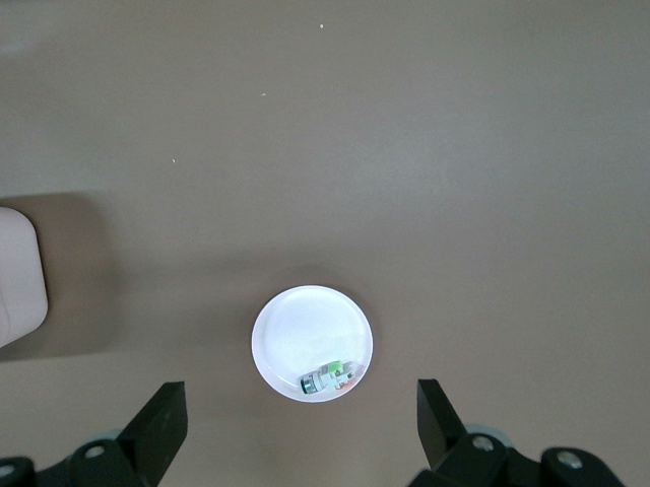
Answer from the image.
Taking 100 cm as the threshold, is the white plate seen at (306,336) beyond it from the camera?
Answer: no
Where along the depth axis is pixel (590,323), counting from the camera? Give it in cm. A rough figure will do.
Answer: 60 cm
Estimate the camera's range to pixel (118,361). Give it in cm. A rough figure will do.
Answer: 62 cm
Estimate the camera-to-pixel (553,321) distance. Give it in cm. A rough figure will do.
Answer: 60 cm
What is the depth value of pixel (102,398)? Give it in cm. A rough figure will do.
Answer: 63 cm
